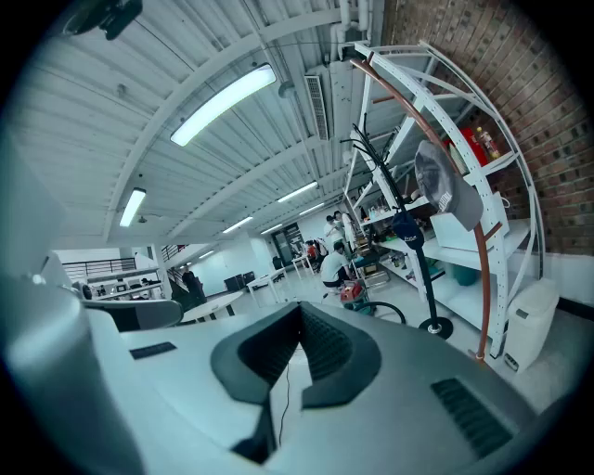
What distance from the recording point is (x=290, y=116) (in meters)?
1.817

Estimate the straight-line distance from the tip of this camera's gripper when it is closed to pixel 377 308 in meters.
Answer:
1.909

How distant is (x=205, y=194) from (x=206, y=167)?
88.7 cm

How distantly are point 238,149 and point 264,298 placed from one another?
4.145 metres

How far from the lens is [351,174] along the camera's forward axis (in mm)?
2206

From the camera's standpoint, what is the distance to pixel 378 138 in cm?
135.1

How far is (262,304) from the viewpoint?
3607mm

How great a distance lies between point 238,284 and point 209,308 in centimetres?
413.5

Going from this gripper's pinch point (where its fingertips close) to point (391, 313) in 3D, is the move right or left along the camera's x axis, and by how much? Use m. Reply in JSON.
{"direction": "right", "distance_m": 1.033}

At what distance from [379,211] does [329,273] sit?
139.7 cm

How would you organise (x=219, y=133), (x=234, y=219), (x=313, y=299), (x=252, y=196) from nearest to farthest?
1. (x=219, y=133)
2. (x=313, y=299)
3. (x=252, y=196)
4. (x=234, y=219)

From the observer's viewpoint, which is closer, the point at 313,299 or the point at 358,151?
the point at 358,151

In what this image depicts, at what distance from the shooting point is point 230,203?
12.211ft

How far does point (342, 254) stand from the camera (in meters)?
2.542

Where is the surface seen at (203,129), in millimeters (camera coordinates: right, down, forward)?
(-1318, -1457, 1437)

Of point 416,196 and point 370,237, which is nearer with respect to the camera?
point 416,196

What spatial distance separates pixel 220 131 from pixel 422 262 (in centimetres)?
275.0

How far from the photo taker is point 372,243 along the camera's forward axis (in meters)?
2.541

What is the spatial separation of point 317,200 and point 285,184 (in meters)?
1.827

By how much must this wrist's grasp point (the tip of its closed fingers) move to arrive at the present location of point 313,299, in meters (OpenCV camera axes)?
(0.297, 1.275, 2.612)

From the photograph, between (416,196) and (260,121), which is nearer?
(416,196)

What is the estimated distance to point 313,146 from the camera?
7.977 feet

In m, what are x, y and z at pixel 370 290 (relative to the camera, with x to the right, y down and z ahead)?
(1.156, 0.908, 2.029)

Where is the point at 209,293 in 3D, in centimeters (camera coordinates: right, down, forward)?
(-397.7, 261.5, 531.2)

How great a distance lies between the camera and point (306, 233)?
18.032 ft

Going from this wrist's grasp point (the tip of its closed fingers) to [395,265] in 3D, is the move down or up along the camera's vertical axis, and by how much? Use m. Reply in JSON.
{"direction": "down", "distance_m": 0.450}

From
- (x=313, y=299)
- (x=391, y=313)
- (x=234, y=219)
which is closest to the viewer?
(x=391, y=313)
